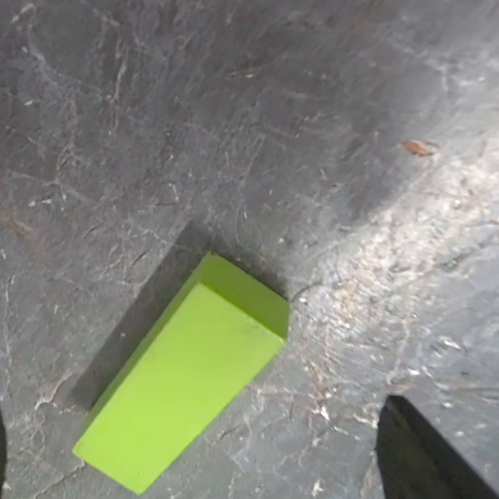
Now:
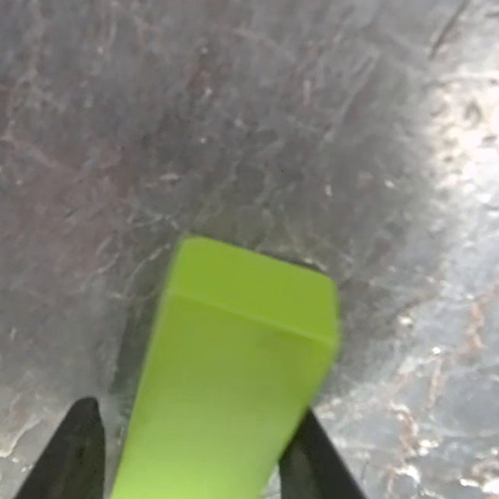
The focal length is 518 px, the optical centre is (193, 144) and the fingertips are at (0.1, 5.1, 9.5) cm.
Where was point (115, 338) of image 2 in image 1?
[121, 312]
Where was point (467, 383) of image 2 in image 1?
[348, 344]
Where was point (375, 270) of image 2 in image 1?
[279, 266]
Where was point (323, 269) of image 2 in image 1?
[248, 266]
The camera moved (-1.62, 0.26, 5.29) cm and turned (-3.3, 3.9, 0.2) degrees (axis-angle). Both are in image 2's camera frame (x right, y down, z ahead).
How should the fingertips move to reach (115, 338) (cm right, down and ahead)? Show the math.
In image 1: (121, 312)
Lens distortion: small
Corrected for the turn = (121, 312) rotated by (3.3, -3.9, -0.2) degrees = (87, 282)
Parallax in y = 282 − 338 = -56 px
Pixels from centre = 282 − 144 = 138 px
Depth = (focal length × move down − pixels from centre × move ahead) / parallax = (518 × 0.26 − 138 × 5.29) / (-56) = (134.68 − 730.02) / (-56) = -595.34 / (-56) = 10.6 cm
Right of the camera ≈ -1.6 cm
Down from the camera ≈ 3.7 cm
From the fingertips = (right, down, depth) − fingertips = (-1.6, 3.7, 10.6) − (0.1, 5.1, 9.5) = (-1.7, -1.4, 1.1) cm
Is that point where the fingertips would close? no
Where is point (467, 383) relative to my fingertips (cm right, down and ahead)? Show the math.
In image 1: (348, 344)
Lens distortion: small
Corrected for the turn = (348, 344) rotated by (3.3, -3.9, -0.2) degrees = (308, 307)
Parallax in x = 308 − 467 = -159 px
Pixels from centre = 308 − 193 = 115 px
Depth = (focal length × move right − pixels from centre × move ahead) / parallax = (518 × (-1.62) − 115 × 5.29) / (-159) = (-839.16 − 608.35) / (-159) = -1447.51 / (-159) = 9.1 cm
Right of the camera ≈ 4.8 cm
Down from the camera ≈ 4.0 cm
From the fingertips = (right, down, depth) − fingertips = (4.8, 4.0, 9.1) − (0.1, 5.1, 9.5) = (4.7, -1.1, -0.4) cm
Is that point where the fingertips would close? maybe
